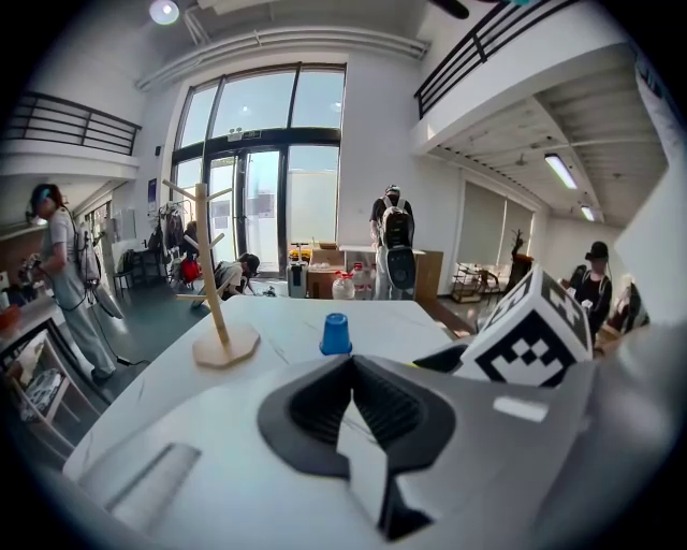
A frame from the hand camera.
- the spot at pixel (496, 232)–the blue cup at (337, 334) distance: 14.4 ft
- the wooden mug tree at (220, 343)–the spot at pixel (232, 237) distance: 9.9 ft
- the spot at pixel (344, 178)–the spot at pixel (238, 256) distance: 7.4 ft
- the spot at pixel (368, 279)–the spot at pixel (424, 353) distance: 6.3 ft
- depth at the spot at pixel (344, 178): 7.5 ft
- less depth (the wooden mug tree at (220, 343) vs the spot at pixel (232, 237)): the wooden mug tree at (220, 343)
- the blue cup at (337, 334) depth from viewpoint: 1.0 ft
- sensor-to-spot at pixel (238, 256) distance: 8.6 ft
